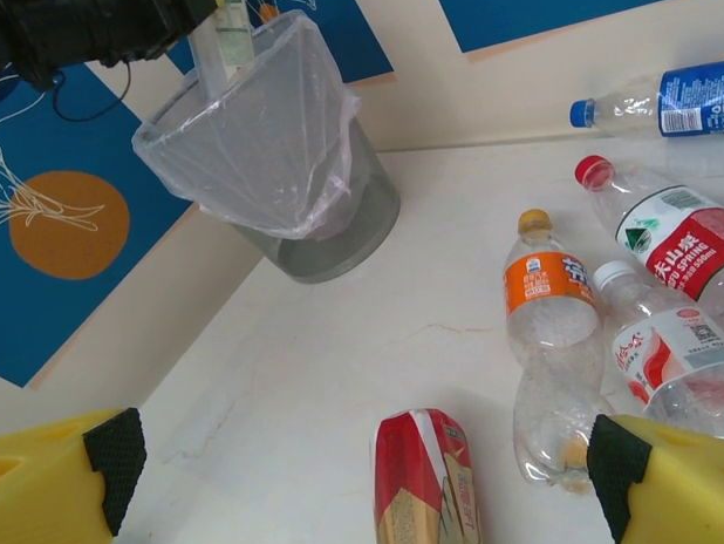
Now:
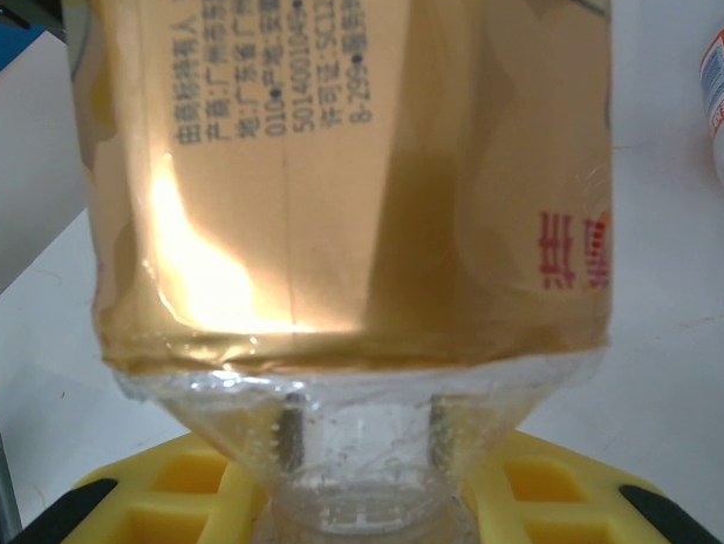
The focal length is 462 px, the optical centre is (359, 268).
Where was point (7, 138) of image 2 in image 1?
[101, 346]
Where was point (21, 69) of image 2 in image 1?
[113, 299]
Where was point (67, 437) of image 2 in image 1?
out of view
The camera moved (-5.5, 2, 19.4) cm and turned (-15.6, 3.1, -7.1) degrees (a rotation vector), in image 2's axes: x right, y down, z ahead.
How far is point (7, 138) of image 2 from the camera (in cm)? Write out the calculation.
Same point in image 1: (101, 346)
Lens distortion: small
Corrected for the turn = (101, 346) rotated by (15.6, -3.1, 7.1) degrees = (67, 185)
Parallax in x = 67 − 7 = 60 px
Pixels from centre = 67 − 359 = -292 px
Depth = (focal length × move right − pixels from centre × move ahead) ÷ parallax = (462 × (-5.5) − (-292) × 19.4) ÷ 60 = (-2541 − (-5664.8)) ÷ 60 = 3123.8 ÷ 60 = 52.1 cm
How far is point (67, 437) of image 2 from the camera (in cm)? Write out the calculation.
Same point in image 1: out of view, so can't triangulate
Estimated depth ≈ 33.6 cm
